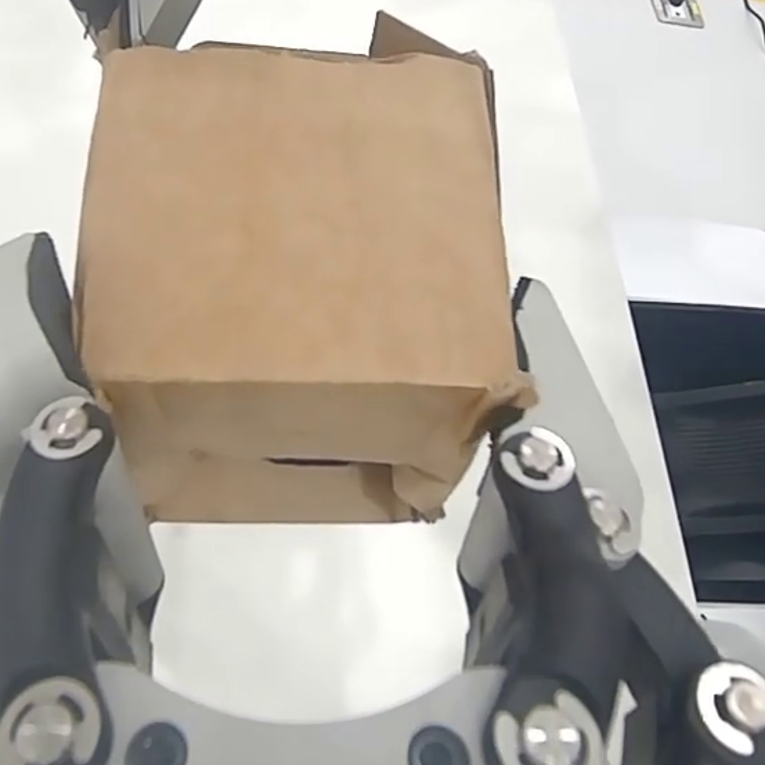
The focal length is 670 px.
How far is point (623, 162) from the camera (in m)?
1.333
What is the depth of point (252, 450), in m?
0.114
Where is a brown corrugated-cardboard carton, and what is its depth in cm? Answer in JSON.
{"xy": [295, 332], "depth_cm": 9.7}
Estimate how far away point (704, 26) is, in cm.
156.2
